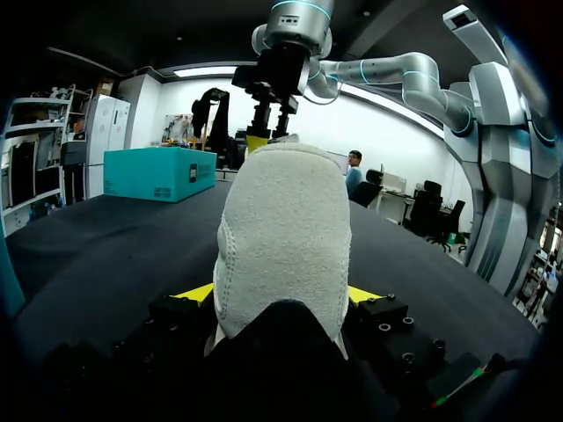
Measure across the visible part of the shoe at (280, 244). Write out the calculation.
Real span ~ 5.7 cm
Edges: (217, 242), (349, 247)
Apparent span = sqrt((349 - 217)**2 + (247 - 242)**2) = 132 px
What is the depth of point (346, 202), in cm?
7.9
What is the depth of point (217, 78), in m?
2.660
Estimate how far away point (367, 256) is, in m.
0.269
